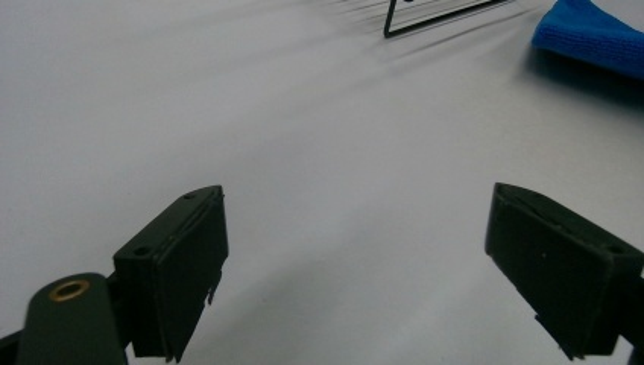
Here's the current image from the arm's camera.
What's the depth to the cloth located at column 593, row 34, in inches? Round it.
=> It's about 9 inches away.
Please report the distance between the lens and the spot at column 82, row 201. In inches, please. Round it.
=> 6 inches or so.
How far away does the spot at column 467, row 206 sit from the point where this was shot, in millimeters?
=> Close to 173 millimeters.
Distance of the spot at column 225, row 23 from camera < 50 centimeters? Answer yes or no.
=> Yes.
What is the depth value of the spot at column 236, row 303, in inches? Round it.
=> That's 5 inches.
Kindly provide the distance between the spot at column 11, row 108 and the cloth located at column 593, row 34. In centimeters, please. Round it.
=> The distance is about 37 centimeters.
